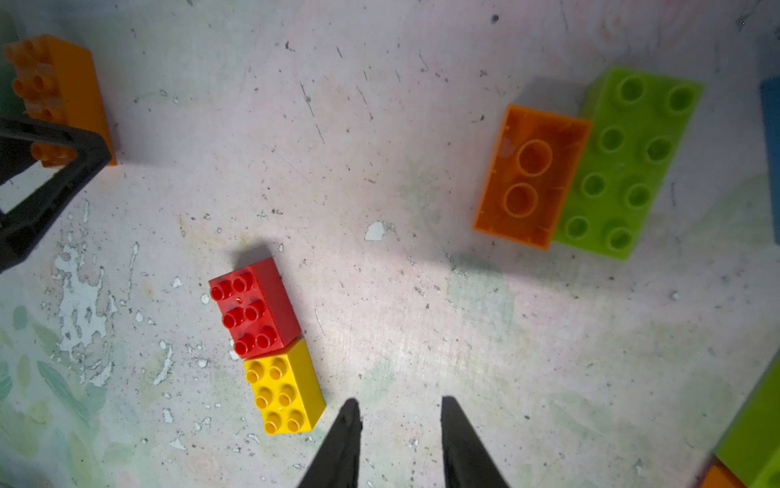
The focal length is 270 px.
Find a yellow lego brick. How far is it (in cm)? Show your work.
Pixel: (280, 375)
Edge pixels: (273, 354), (300, 431)
Span in the image = sqrt((300 - 273)^2 + (431 - 354)^2) = 82 px
Physical span: about 4.5 cm
Depth = focal length * physical span / span in the image = 270 * 4.5 / 82 = 14.8 cm
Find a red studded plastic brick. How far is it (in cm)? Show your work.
Pixel: (250, 295)
Edge pixels: (239, 269), (271, 352)
Span in the image = sqrt((271 - 239)^2 + (352 - 269)^2) = 89 px
Physical span: about 4.8 cm
Depth = focal length * physical span / span in the image = 270 * 4.8 / 89 = 14.6 cm
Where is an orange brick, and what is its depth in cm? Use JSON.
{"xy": [540, 144], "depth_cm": 10.5}
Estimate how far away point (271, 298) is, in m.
0.158
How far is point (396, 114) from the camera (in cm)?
13.9
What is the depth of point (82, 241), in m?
0.207
